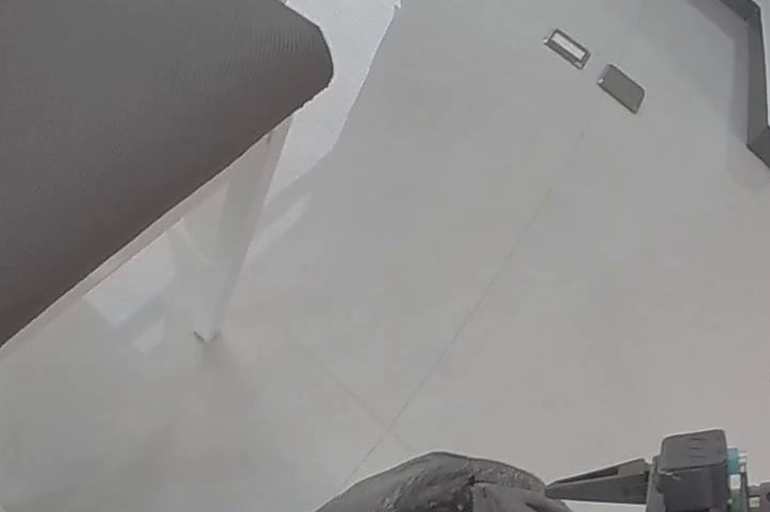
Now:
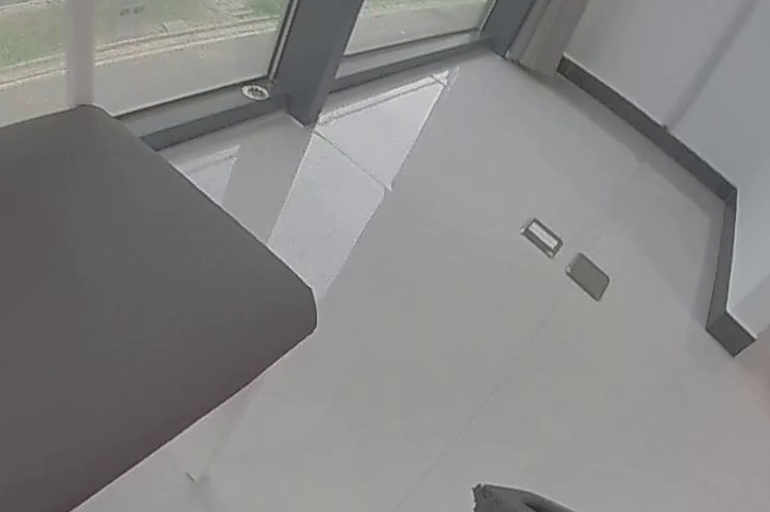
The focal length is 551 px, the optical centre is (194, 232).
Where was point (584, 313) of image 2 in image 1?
[622, 126]
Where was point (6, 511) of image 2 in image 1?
out of view
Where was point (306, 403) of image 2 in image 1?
[328, 239]
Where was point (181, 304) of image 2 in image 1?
[130, 55]
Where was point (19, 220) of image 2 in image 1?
out of view
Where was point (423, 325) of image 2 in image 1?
[451, 145]
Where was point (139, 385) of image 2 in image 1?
[70, 164]
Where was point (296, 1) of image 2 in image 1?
out of view
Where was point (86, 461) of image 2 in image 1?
out of view
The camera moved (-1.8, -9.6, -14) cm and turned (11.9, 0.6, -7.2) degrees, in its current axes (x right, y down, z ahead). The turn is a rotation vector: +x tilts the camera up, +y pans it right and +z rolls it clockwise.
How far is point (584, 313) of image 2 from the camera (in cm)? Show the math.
Same point in image 1: (622, 126)
Lens distortion: too large to triangulate
Depth ≈ 120.4 cm
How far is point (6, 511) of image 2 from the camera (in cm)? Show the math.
Same point in image 1: out of view, so can't triangulate
Depth ≈ 30.9 cm
